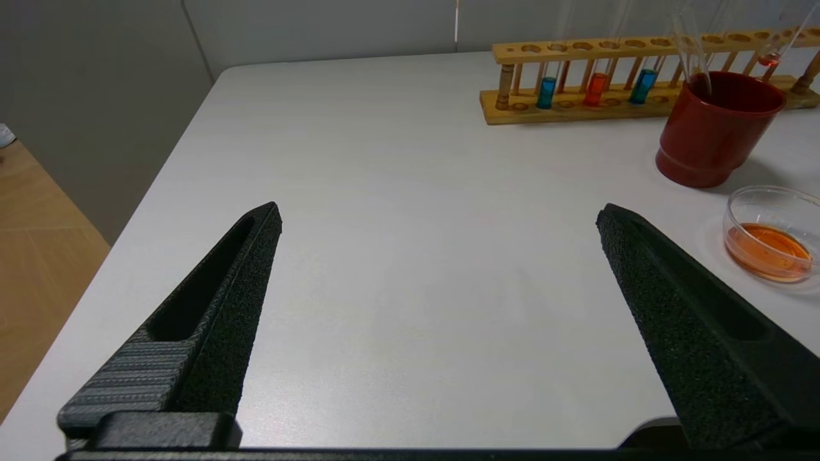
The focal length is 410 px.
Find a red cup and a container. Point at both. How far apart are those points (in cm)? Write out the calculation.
Red cup: pixel (717, 129), depth ≈ 31.5 cm
Container: pixel (769, 237), depth ≈ 30.2 cm
Difference in the image plane ≈ 8.8 cm
Depth difference = 31.5 - 30.2 = 1.3 cm
Distance = √(difference in the image plane² + depth difference²) = √(8.8² + 1.3²) = 8.9 cm
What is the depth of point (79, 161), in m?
0.70
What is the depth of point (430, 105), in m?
0.47
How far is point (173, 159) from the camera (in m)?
0.41
